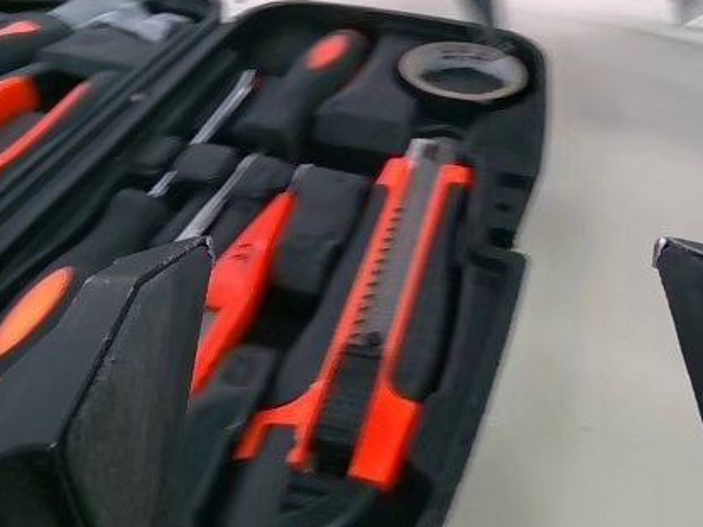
How far away from the viewer does the tape roll near (462, 71) sit? -> 272 mm
how far away is pixel (274, 509) from the camera in this shot -> 147 mm
If I'm looking through this camera, how far away is pixel (475, 105)? -> 251 mm
